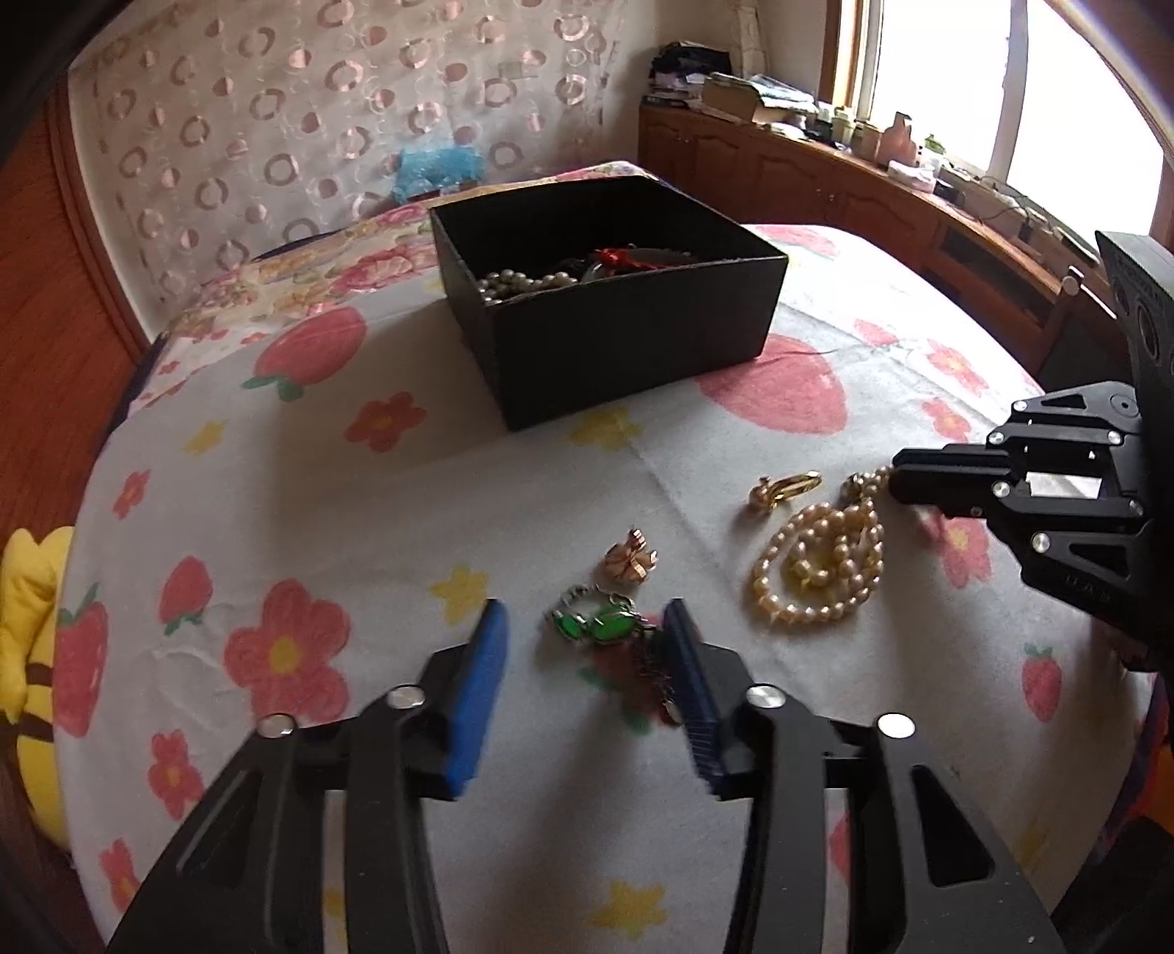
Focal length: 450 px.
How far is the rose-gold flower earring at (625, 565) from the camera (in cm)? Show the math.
True span: about 1.5 cm
Edges: (612, 578), (647, 545)
Span in the image = sqrt((647 - 612)^2 + (578 - 545)^2) = 48 px
Distance from the camera = focal length * true span / span in the image = 450 * 1.5 / 48 = 14.1 cm
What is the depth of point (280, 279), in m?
0.850
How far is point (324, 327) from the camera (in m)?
0.222
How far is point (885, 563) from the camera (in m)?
0.136
